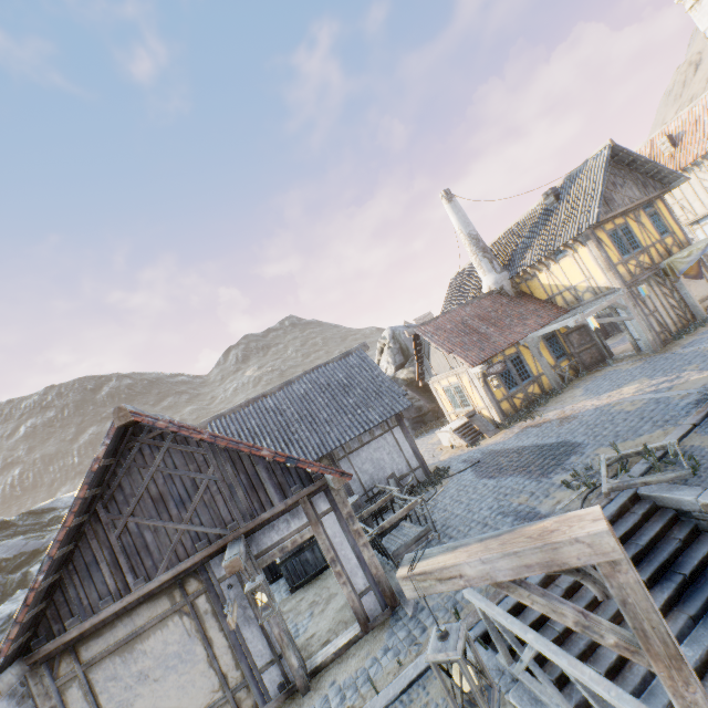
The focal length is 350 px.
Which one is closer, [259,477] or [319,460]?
[259,477]

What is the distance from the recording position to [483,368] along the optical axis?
14266 millimetres

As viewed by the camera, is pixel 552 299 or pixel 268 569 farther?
pixel 552 299

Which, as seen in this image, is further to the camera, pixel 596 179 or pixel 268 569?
pixel 596 179

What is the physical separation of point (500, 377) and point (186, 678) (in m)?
14.5

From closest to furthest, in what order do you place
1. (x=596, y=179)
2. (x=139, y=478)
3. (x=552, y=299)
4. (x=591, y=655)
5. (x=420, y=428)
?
(x=591, y=655) < (x=139, y=478) < (x=596, y=179) < (x=552, y=299) < (x=420, y=428)

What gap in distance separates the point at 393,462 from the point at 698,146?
2474cm

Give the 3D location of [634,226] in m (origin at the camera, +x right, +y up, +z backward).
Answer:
(12.79, 5.83, -16.14)

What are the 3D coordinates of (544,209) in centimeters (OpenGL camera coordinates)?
(1005, 760, -1864)

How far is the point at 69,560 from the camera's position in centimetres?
596

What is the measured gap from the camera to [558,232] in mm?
16484

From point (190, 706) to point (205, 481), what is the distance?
3.73m

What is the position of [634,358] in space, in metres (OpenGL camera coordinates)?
(12.15, -0.22, -15.34)

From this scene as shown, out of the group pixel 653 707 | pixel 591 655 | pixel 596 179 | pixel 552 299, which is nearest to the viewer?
pixel 653 707

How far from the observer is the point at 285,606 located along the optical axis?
9859 millimetres

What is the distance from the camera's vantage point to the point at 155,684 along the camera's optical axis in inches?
240

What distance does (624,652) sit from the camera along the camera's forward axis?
221 cm

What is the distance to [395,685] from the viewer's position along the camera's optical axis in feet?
18.1

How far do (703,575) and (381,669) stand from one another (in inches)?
218

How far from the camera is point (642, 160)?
16.1 meters

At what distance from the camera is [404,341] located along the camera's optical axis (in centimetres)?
2528

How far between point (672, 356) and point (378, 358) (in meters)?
17.5

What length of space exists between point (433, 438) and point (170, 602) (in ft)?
51.0
